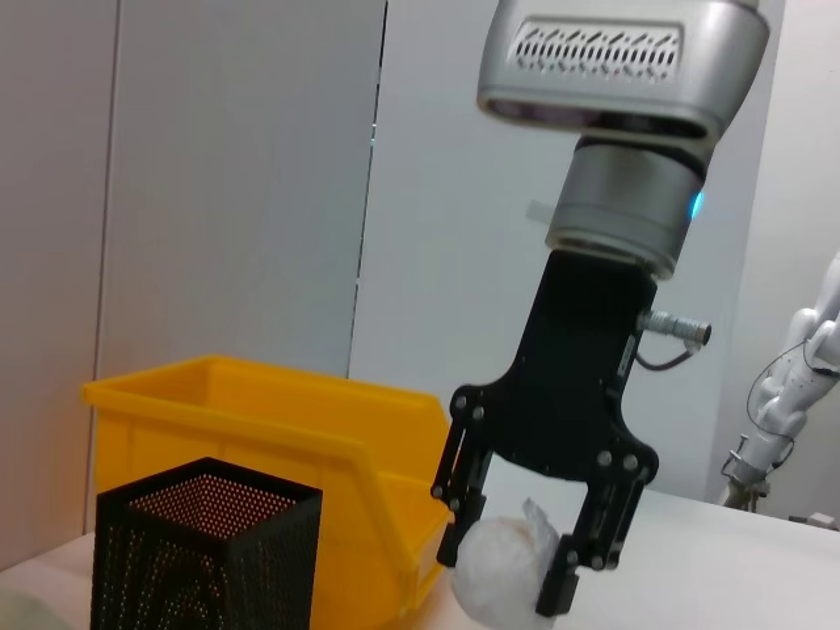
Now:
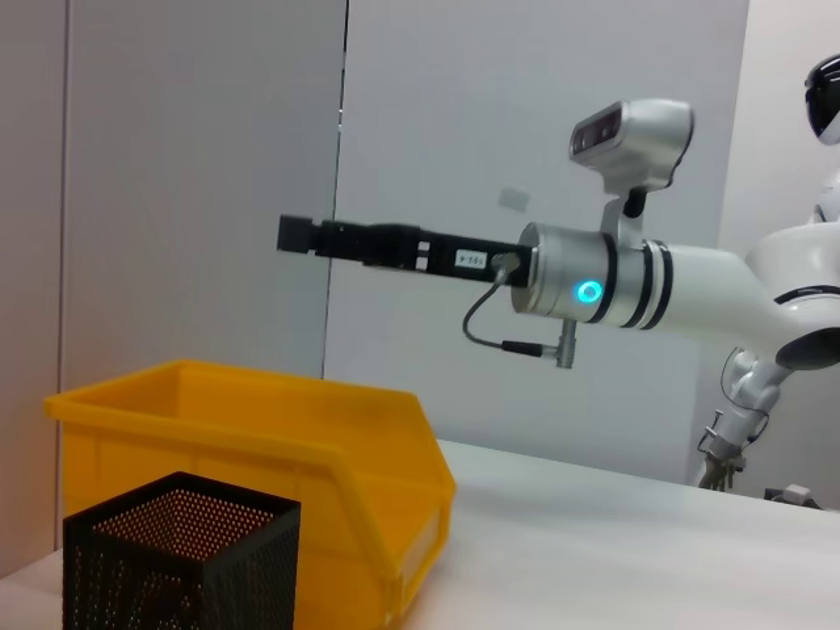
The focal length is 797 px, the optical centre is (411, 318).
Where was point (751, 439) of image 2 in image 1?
[776, 464]
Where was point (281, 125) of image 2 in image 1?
[317, 132]
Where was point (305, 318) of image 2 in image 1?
[332, 321]
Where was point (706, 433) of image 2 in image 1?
[730, 457]
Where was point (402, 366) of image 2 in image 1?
[425, 373]
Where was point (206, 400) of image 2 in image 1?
[234, 395]
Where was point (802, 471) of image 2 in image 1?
[826, 501]
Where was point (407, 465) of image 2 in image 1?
[426, 465]
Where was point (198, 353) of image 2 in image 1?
[228, 350]
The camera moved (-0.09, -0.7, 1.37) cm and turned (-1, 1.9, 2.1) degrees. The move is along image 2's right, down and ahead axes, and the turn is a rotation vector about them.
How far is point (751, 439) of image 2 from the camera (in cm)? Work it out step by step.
Match in image 1: (776, 464)
Lens distortion: small
With the camera's turn undone = (776, 464) rotated by (1, -1.9, -2.1) degrees = (748, 435)
Parallax in y = 435 - 439 = -4 px, too small to triangulate
Depth by eye ~ 192.4 cm
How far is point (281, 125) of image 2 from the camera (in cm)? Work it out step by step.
Match in image 1: (317, 132)
Lens distortion: small
With the camera's turn undone = (317, 132) rotated by (1, -1.9, -2.1) degrees = (283, 120)
Parallax in y = 120 - 125 = -5 px, too small to triangulate
Depth by eye ~ 75.2 cm
